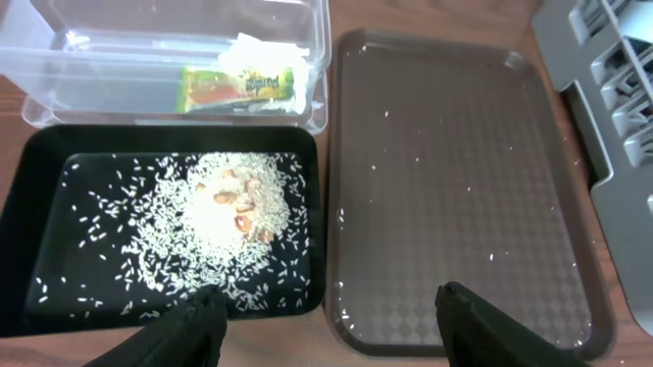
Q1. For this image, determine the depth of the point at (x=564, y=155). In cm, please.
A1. It's about 42.5 centimetres away.

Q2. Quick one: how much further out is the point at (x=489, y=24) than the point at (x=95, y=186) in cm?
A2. About 18.9 centimetres further away.

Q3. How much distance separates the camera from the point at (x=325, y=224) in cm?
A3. Close to 34.9 centimetres.

